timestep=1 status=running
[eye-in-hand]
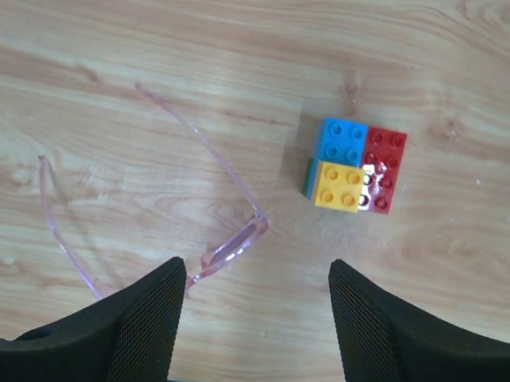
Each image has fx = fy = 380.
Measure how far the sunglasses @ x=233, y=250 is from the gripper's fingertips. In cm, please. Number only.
19.1
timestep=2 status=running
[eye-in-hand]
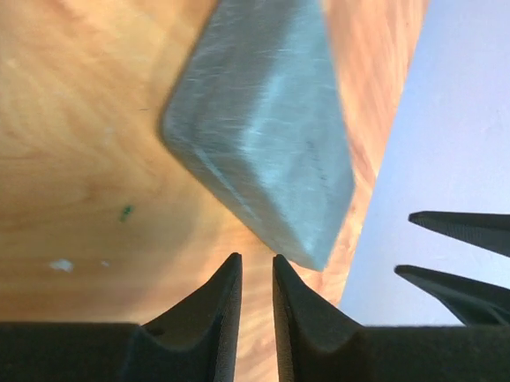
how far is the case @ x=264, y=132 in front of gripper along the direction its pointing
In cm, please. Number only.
1.2
